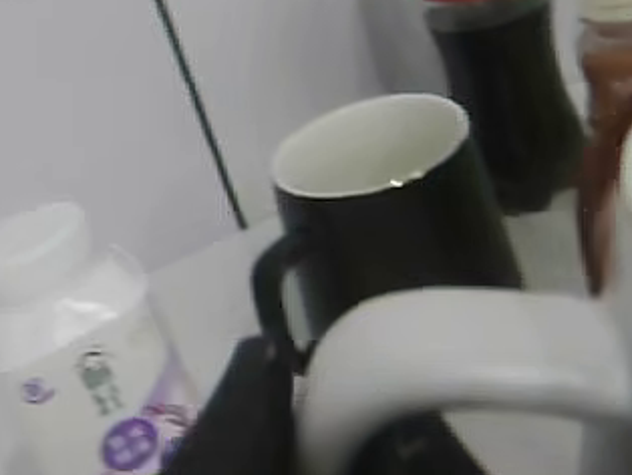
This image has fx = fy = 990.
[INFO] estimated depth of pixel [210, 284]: 50.0 cm
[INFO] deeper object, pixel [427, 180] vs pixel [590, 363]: pixel [427, 180]
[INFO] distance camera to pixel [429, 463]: 9.0 cm
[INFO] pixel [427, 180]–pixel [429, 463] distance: 26.9 cm
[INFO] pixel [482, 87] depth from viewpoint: 44.2 cm
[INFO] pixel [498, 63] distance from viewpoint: 43.4 cm
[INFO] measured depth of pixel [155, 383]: 32.8 cm
